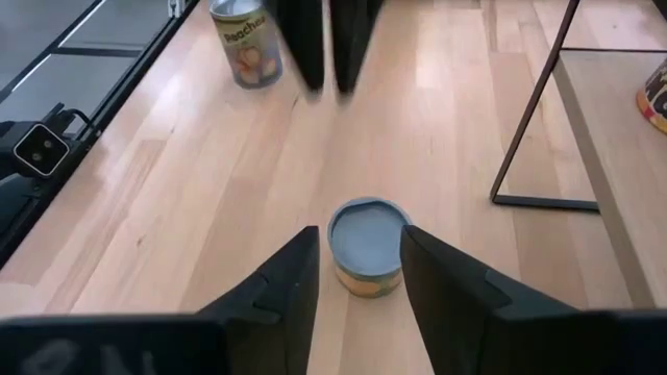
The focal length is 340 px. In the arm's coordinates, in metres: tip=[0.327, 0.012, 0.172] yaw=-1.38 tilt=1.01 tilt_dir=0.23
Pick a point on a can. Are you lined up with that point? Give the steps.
Can: pixel (244, 25)
Spot straight below the gripper: (363, 357)
Error right in the picture ≈ -0.117 m
Error up in the picture ≈ 0.319 m
Picture right, in the arm's axes = (cos(yaw), sin(yaw)) = (cos(-1.38), sin(-1.38)) = (0.190, -0.982)
Picture up, in the arm's axes = (-sin(yaw), cos(yaw)) = (0.982, 0.190)
Move = error right × picture right + error up × picture up = -0.117 × (0.190, -0.982) + 0.319 × (0.982, 0.190) = (0.291, 0.176) m
New position = tip + move = (0.327, 0.012) + (0.291, 0.176) = (0.618, 0.188) m
Distance to move = √(0.291² + 0.176²) = 0.340 m
Lined up (within 0.02 m)? 0.340 ≥ 0.02, so no
